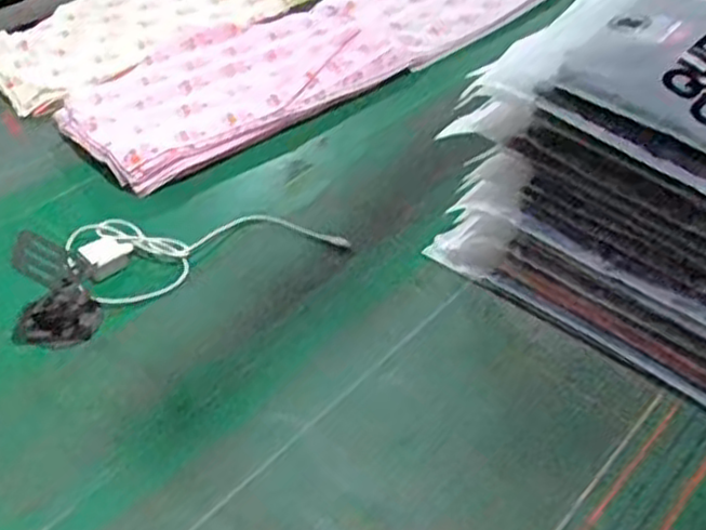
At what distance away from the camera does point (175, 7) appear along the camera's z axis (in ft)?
4.54

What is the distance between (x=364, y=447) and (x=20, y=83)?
0.74 meters

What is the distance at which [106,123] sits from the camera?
40.33 inches

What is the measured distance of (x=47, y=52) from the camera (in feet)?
3.95

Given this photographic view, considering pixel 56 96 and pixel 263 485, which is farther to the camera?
pixel 56 96

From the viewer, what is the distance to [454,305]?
0.88 m

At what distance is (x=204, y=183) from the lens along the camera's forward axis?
40.01 inches

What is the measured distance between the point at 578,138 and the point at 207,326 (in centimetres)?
41.5

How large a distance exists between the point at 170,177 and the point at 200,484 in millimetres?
431

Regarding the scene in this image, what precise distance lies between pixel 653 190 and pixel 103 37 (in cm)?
88.5

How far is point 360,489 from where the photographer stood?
0.69 m

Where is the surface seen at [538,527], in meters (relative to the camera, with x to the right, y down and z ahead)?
(0.155, 0.220, 0.707)

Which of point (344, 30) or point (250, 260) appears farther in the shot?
point (344, 30)

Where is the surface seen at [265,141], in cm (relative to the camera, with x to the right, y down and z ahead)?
(-11.7, -16.5, 107.0)

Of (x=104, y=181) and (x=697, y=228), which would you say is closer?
(x=697, y=228)

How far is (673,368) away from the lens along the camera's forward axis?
0.79m

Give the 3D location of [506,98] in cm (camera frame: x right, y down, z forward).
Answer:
(13.7, -15.0, 74.7)

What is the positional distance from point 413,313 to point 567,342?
155 mm

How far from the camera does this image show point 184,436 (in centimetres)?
74.8

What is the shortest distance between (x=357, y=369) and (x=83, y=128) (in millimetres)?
497

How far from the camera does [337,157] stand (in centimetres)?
104.3

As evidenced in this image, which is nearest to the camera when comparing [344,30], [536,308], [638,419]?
[638,419]

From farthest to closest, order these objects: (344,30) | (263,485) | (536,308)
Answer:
(344,30), (536,308), (263,485)
